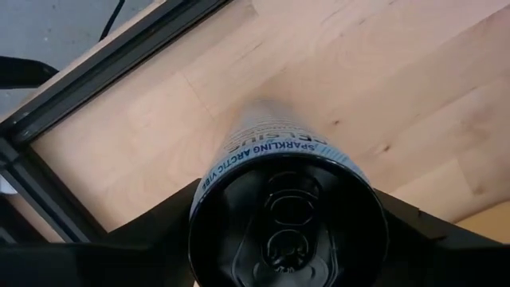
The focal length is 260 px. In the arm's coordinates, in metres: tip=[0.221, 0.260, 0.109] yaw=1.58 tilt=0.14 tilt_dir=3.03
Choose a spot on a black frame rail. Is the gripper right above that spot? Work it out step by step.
Black frame rail: at (178, 15)
Going straight down, the gripper lands at: (281, 191)
Error right in the picture ≈ -0.064 m
Error up in the picture ≈ 0.095 m
Picture right, in the arm's axes = (cos(yaw), sin(yaw)) = (cos(1.58), sin(1.58)) = (-0.009, 1.000)
Picture up, in the arm's axes = (-sin(yaw), cos(yaw)) = (-1.000, -0.009)
Move = error right × picture right + error up × picture up = -0.064 × (-0.009, 1.000) + 0.095 × (-1.000, -0.009) = (-0.094, -0.065) m
New position = tip + move = (0.221, 0.260) + (-0.094, -0.065) = (0.127, 0.195) m
Length of the move = √((-0.094)² + (-0.065)²) = 0.114 m
Lined up (within 0.02 m)? 0.114 ≥ 0.02, so no
